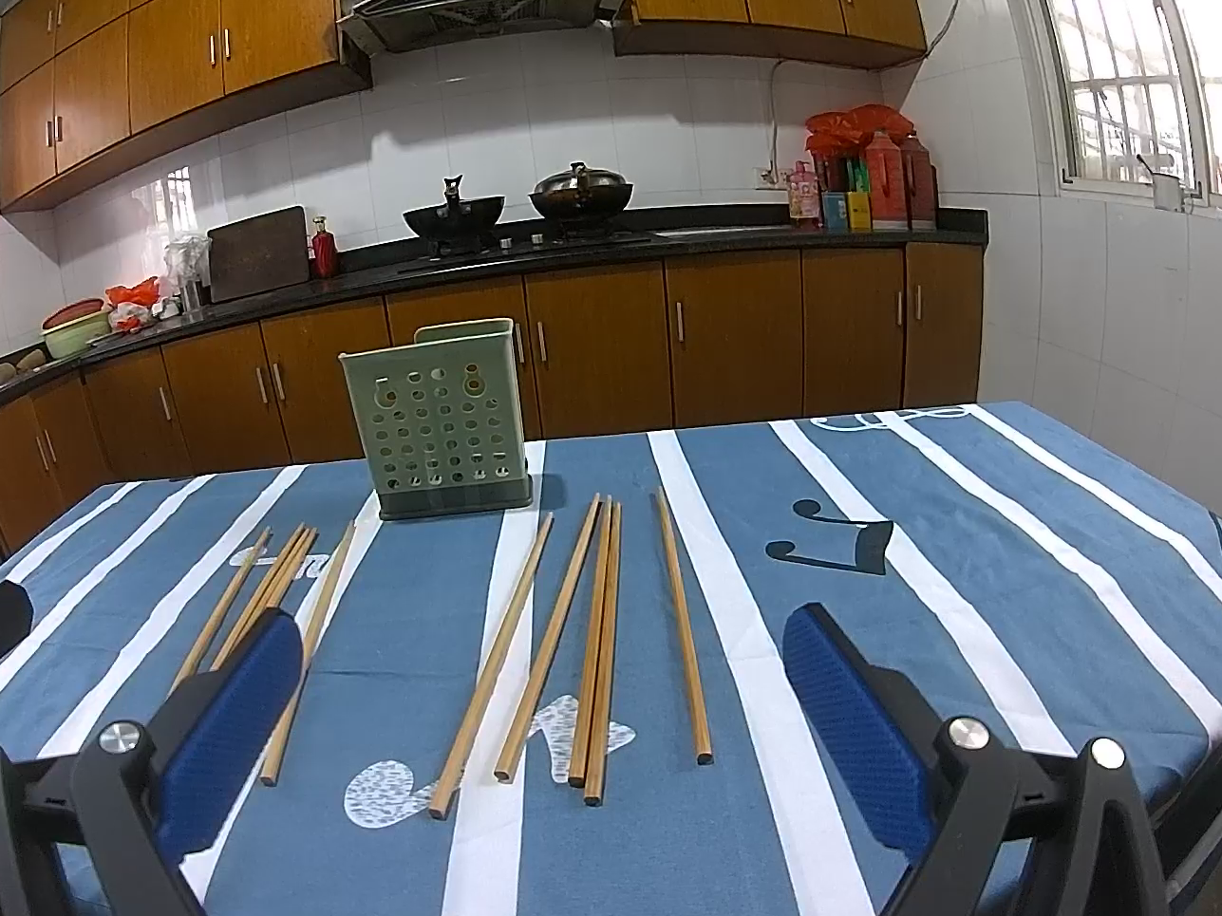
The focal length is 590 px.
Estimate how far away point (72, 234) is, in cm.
183.5
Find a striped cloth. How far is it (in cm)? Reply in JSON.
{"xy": [333, 876], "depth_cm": 17.8}
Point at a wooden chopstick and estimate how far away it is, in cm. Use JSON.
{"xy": [670, 542], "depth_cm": 39.2}
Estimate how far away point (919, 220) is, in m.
1.639
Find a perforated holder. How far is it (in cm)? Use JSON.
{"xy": [433, 404], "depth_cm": 43.7}
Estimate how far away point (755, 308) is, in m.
1.544
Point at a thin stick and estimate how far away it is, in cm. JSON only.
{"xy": [449, 781], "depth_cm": 22.4}
